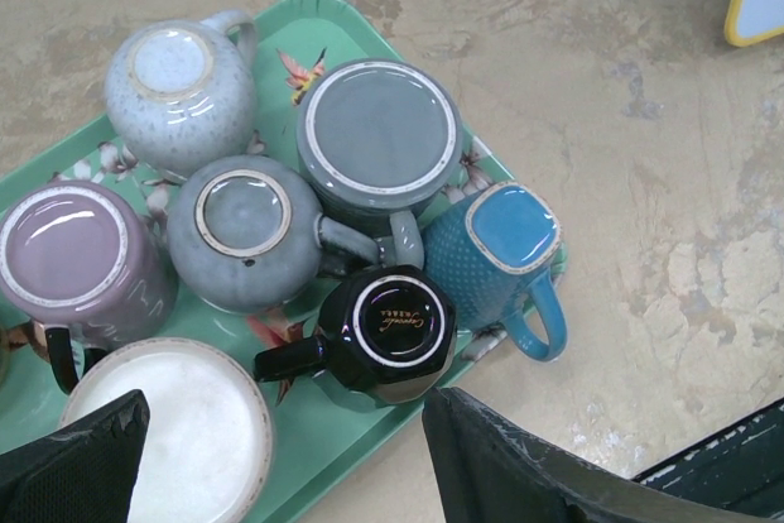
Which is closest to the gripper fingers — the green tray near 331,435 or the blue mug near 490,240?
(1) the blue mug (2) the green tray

1

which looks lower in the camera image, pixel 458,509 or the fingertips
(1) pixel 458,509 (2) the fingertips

1

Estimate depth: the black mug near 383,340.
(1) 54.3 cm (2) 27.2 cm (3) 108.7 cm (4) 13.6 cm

2

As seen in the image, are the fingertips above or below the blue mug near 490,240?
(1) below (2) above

1

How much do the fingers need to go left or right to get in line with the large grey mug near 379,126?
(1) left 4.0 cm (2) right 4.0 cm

2

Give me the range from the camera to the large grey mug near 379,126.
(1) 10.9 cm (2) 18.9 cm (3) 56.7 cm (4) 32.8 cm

4

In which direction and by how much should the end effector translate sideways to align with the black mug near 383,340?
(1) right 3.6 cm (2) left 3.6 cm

1

